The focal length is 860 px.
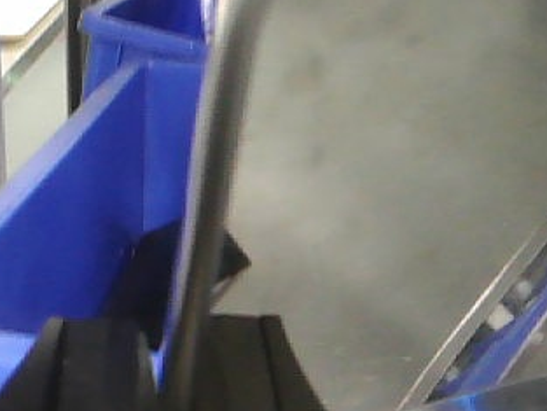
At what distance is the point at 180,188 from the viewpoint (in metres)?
0.69

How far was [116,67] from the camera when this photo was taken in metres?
0.72

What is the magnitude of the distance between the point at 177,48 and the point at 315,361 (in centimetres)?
36.7

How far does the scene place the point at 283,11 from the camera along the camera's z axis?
0.21m

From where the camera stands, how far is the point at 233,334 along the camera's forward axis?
0.340 ft

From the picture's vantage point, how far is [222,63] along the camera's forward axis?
81 mm

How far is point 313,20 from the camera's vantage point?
213 millimetres

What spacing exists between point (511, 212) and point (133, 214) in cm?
38.3

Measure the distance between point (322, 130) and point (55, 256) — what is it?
27.1 centimetres

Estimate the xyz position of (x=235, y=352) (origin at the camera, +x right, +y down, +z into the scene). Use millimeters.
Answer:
(-5, 17, 101)

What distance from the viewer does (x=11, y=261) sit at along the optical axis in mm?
399

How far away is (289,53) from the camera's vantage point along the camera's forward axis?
0.21 meters

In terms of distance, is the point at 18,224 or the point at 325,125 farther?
the point at 18,224

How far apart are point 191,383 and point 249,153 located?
16.6cm

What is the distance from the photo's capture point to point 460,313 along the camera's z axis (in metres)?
0.36

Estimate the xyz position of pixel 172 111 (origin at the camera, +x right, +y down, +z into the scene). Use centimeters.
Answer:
(-8.1, -7.6, 68.6)

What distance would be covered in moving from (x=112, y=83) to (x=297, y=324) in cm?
32.7

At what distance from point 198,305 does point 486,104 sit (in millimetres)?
240

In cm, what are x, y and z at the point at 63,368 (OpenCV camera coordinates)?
(-2.4, 1.9, 9.9)
